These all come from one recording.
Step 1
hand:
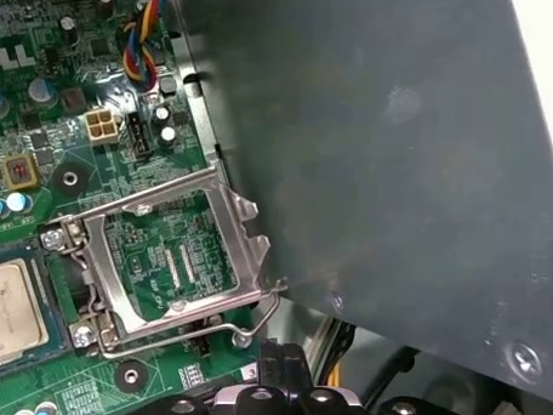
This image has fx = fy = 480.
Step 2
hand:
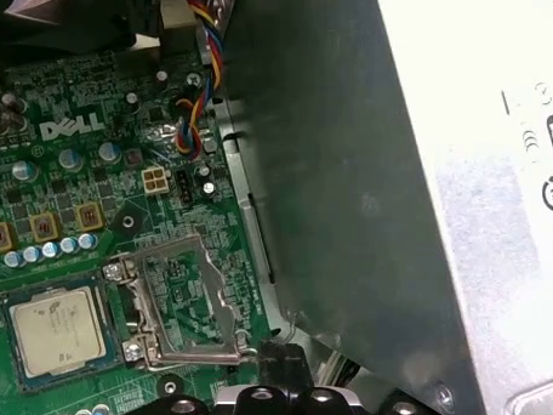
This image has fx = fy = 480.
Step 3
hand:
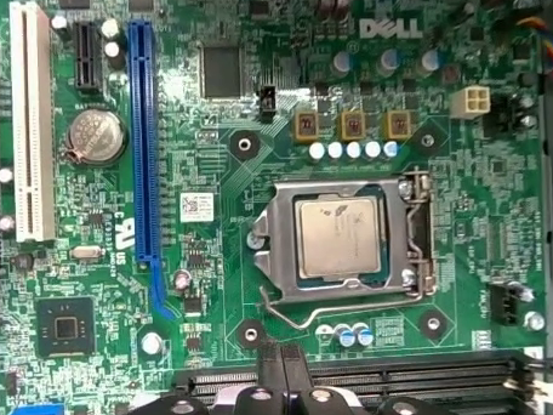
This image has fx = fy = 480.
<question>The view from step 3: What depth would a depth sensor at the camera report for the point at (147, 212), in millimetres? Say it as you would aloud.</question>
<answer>one hundred eighty-one millimetres</answer>
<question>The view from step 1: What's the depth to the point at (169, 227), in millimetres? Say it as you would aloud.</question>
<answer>one hundred eighty-two millimetres</answer>
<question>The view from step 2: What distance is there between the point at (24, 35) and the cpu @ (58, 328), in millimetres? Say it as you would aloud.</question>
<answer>one hundred fourteen millimetres</answer>
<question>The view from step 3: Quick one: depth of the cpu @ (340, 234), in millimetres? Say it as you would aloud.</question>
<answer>one hundred ninety-two millimetres</answer>
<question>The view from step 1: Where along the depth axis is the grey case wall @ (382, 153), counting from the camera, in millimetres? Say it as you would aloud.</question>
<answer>eighty-nine millimetres</answer>
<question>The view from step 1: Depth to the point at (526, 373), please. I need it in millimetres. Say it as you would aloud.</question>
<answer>seventy-one millimetres</answer>
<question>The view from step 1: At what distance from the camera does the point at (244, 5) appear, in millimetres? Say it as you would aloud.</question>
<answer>one hundred thirty millimetres</answer>
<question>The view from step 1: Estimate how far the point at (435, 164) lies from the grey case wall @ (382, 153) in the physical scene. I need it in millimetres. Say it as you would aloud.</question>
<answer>fourteen millimetres</answer>
